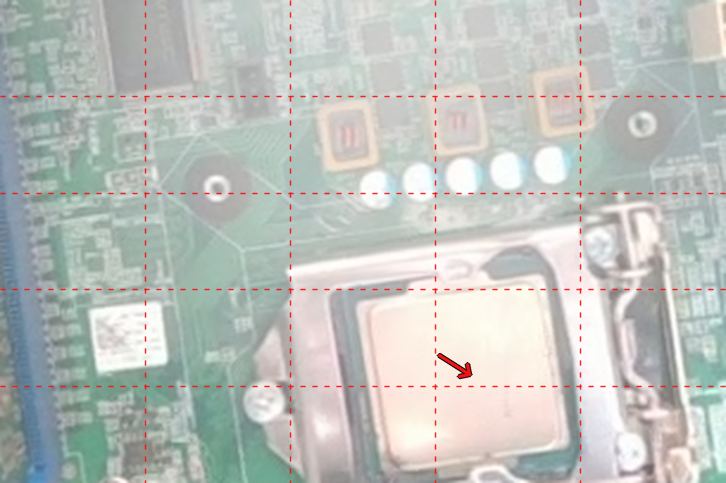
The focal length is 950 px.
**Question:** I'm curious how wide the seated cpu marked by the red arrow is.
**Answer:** 3.2 centimetres

